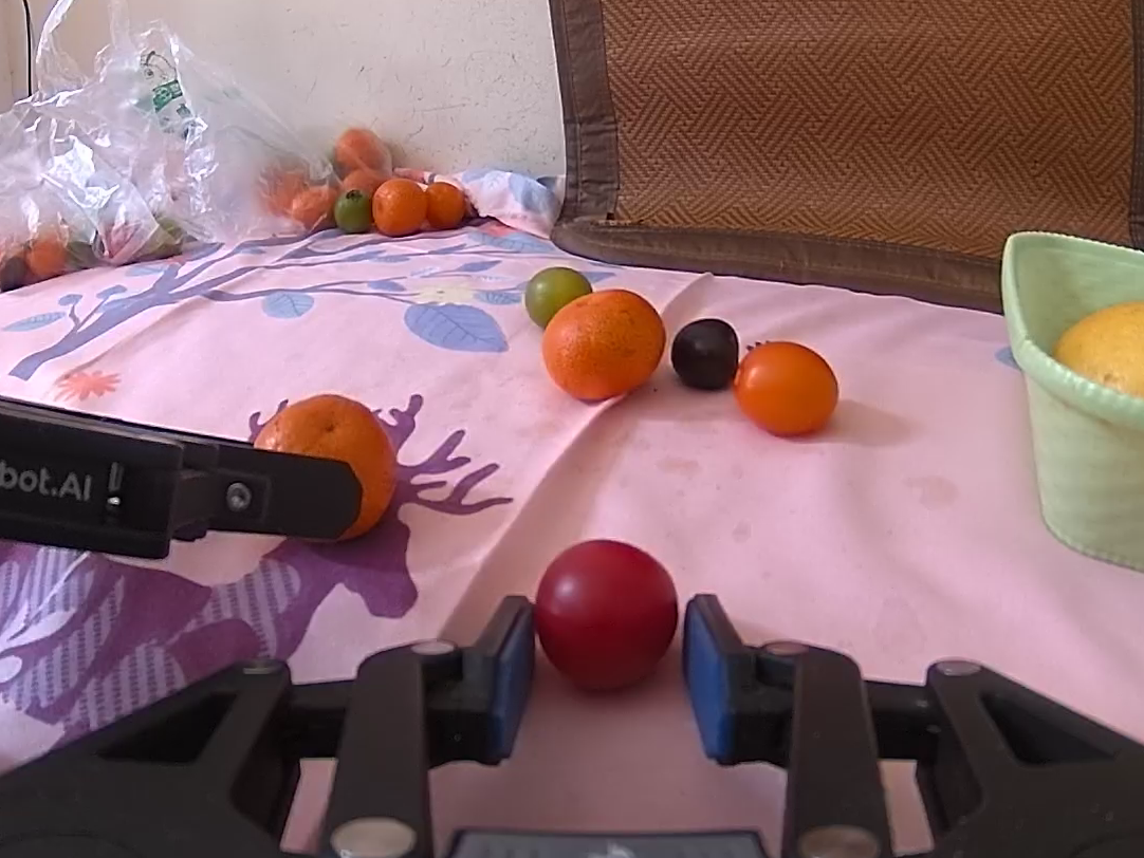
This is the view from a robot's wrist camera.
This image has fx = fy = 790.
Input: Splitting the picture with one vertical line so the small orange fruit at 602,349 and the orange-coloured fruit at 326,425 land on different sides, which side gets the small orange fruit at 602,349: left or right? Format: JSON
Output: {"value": "right"}
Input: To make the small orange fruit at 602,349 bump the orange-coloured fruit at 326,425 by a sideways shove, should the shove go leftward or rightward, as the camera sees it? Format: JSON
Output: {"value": "leftward"}
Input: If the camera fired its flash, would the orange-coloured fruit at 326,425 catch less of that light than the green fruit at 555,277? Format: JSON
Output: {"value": "no"}
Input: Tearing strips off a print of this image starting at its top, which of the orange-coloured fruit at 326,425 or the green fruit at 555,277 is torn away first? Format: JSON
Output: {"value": "the green fruit"}
